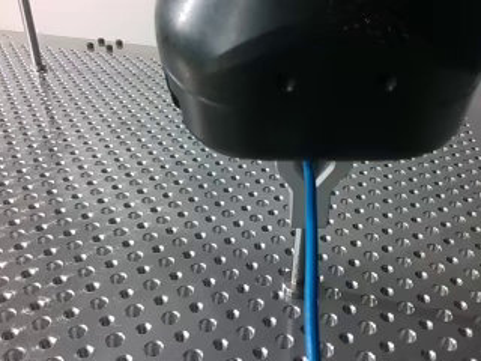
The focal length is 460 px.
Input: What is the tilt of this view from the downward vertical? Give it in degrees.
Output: About 60°
